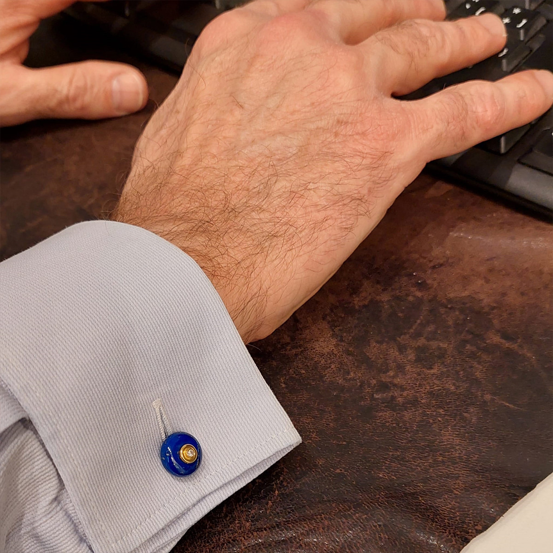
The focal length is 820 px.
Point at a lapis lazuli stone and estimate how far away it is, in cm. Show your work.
Position in the image: (174, 456)
Opposite edges: (176, 432), (182, 475)
Apparent size = √((182 − 176)² + (475 − 432)²) = 43 px
Physical size ≈ 1.4 cm
Depth = focal length × physical size ÷ apparent size = 820 × 1.4 ÷ 43 = 26.7 cm
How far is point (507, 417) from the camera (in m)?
0.269
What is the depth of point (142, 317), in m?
0.254
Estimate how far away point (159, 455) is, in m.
0.252
